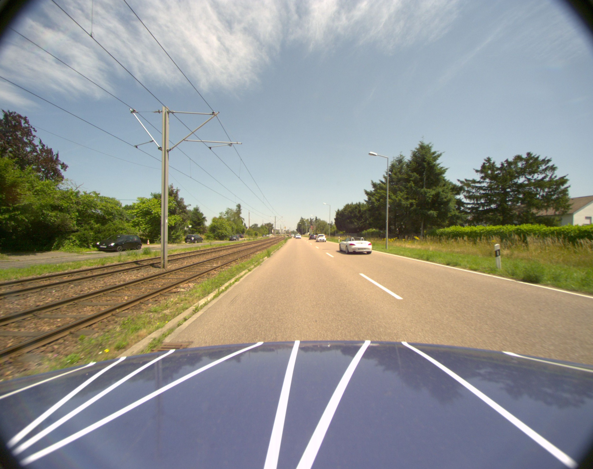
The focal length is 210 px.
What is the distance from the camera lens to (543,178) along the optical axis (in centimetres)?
3087

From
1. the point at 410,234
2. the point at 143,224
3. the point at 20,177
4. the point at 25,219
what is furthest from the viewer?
the point at 410,234

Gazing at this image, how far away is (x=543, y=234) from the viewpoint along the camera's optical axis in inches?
587

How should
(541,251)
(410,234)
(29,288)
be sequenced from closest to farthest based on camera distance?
(29,288) < (541,251) < (410,234)

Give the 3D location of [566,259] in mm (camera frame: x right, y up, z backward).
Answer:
(11047, -945, -8560)

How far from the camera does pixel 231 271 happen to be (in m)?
9.07

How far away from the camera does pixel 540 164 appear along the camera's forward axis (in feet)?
103

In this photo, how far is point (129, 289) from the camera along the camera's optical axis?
6.45 m

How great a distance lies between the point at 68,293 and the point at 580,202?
63107 millimetres

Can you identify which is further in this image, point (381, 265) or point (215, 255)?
point (215, 255)

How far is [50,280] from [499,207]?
172ft

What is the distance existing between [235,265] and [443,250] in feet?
48.5

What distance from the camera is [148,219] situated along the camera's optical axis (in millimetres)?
27402

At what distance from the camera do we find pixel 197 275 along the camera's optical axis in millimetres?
8924

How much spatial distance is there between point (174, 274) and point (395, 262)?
10.7 metres

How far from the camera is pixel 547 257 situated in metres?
9.42

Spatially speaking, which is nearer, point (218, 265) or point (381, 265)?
point (381, 265)

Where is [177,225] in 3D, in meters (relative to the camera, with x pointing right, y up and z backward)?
(-17.11, 1.65, -29.72)

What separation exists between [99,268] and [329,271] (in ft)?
35.4

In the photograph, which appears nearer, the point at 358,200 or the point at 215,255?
the point at 215,255

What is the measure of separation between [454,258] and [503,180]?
33076 millimetres

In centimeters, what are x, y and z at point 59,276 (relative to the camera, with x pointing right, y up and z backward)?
(-933, -156, -815)

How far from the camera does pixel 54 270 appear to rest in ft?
28.4
